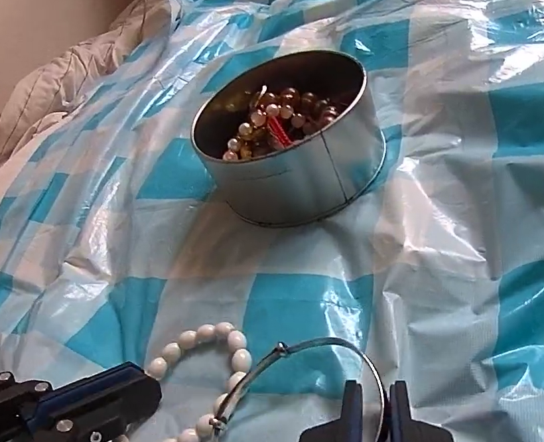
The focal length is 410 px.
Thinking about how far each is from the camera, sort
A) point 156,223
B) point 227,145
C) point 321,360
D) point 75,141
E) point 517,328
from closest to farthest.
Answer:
point 517,328, point 321,360, point 227,145, point 156,223, point 75,141

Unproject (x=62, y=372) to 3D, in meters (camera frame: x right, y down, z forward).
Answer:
(-0.116, 0.071, 0.185)

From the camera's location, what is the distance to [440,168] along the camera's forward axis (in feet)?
0.607

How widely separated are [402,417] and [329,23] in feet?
1.090

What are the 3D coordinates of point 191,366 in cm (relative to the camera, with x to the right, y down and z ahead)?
(-3.8, 6.1, 17.0)

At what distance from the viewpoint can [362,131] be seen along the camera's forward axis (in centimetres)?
19.1

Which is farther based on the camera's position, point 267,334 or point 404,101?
point 404,101

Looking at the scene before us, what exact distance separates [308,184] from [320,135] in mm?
27

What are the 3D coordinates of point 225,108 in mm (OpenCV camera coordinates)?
(-30, -68, 243)

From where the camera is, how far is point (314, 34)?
1.079 feet

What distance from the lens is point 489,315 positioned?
0.410 ft

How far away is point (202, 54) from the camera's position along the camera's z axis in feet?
1.495

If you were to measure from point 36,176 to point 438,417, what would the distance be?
1.468 ft

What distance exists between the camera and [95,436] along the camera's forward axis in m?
0.128

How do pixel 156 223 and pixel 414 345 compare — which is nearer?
pixel 414 345

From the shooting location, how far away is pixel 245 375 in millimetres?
150

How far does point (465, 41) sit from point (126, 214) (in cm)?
25.1

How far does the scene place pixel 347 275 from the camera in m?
0.168

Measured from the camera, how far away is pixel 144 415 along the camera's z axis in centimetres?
15.6

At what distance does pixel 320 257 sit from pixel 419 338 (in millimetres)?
65

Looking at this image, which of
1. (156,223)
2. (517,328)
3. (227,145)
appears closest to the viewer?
(517,328)

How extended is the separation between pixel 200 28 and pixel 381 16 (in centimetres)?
29.5

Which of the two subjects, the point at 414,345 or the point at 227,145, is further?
the point at 227,145
